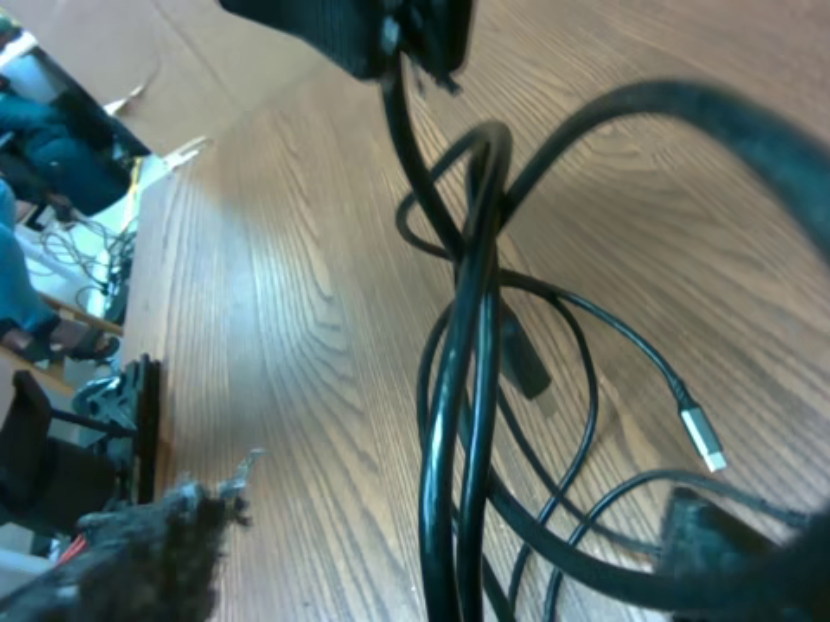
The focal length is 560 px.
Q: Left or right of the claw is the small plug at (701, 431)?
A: right
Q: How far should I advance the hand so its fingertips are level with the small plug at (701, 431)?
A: 7.2 in
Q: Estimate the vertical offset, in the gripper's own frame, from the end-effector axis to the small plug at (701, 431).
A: 4.7 in down
